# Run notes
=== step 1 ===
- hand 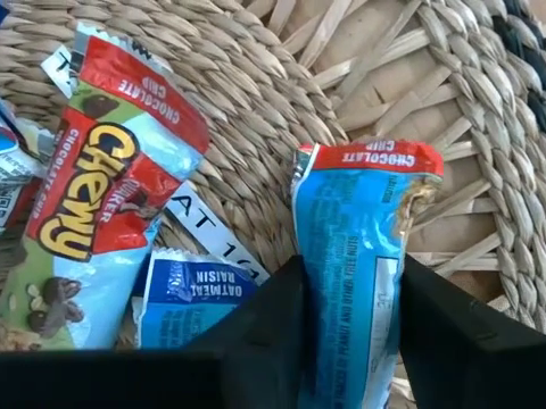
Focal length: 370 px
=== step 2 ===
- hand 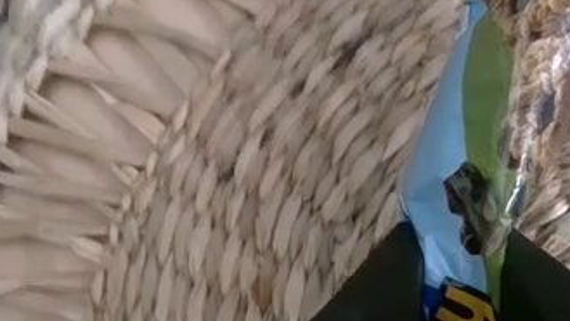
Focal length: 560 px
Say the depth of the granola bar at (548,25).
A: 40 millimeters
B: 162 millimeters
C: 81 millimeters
C: 81 millimeters
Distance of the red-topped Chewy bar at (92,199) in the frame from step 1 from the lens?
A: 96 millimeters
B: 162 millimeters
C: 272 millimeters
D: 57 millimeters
A: 96 millimeters
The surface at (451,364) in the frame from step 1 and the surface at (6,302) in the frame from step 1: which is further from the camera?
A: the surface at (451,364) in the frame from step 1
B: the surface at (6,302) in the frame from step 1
B: the surface at (6,302) in the frame from step 1
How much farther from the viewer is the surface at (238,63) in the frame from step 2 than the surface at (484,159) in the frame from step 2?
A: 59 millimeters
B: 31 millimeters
A: 59 millimeters
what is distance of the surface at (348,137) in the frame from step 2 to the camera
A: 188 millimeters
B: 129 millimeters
B: 129 millimeters
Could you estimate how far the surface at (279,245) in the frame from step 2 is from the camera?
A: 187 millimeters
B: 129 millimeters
B: 129 millimeters
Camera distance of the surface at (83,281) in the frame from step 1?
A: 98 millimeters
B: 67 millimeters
A: 98 millimeters
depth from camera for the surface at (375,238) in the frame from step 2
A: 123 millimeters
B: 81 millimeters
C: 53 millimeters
A: 123 millimeters
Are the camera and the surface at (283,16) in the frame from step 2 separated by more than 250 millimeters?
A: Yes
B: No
B: No
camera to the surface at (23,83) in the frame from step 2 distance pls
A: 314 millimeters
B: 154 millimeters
B: 154 millimeters
